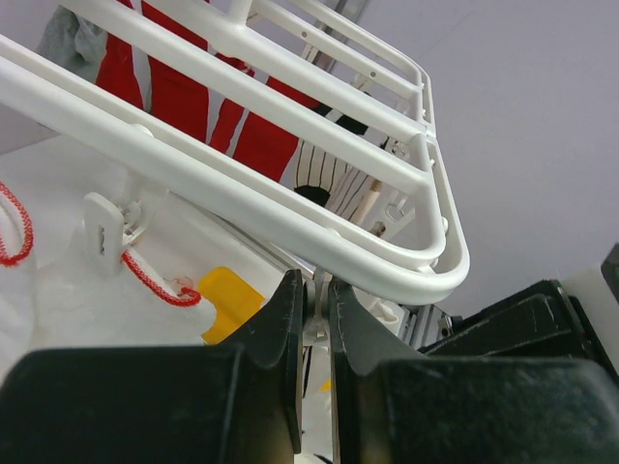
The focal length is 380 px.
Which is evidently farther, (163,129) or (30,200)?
(30,200)

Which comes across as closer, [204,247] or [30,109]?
[30,109]

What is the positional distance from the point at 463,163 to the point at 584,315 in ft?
1.550

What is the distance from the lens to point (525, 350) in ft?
0.619

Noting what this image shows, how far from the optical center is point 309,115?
19.1 centimetres

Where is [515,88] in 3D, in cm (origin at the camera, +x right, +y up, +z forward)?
(28.4, 20.4, 52.9)

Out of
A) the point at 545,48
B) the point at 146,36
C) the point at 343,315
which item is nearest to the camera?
the point at 343,315

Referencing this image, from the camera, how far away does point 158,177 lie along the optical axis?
0.355 ft

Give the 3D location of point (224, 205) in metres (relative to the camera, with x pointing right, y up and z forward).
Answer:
(-0.026, 0.008, 0.112)

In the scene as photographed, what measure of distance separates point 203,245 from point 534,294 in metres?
0.534

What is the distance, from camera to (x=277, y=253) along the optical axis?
69.8cm

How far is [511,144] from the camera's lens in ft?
1.871

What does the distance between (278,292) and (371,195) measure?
0.113 meters

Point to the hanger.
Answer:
[242, 193]

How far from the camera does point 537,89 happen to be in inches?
20.45

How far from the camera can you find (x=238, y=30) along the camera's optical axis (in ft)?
0.782

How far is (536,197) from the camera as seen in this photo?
598 millimetres

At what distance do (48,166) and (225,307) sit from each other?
36.8cm
